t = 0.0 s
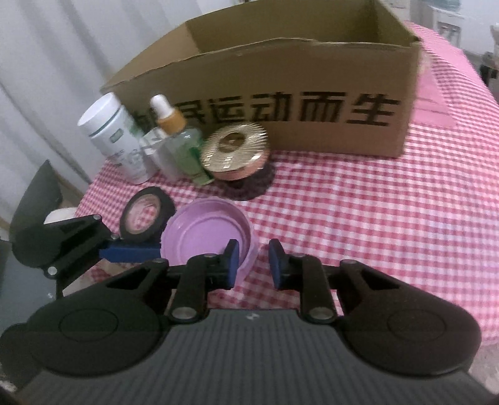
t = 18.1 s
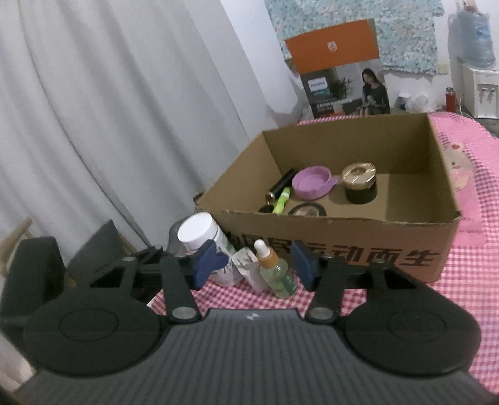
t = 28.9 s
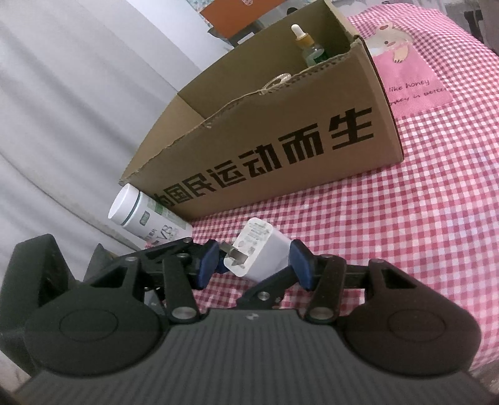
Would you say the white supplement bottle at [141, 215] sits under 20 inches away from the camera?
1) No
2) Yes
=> 2
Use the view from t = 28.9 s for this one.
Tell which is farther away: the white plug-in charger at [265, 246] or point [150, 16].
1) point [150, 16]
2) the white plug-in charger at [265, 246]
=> 1
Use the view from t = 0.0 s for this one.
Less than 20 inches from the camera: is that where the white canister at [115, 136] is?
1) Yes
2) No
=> 1
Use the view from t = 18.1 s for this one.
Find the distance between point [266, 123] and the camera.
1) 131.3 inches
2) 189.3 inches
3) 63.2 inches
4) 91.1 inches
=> 3
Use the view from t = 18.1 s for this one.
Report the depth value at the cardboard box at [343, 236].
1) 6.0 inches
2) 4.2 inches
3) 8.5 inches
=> 3
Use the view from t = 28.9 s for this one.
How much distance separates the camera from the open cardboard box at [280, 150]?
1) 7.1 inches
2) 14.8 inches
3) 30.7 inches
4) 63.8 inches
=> 1
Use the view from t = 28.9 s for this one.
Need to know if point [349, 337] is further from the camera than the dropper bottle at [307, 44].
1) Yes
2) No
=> 2
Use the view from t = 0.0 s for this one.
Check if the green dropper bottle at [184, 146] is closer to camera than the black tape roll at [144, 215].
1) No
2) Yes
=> 2
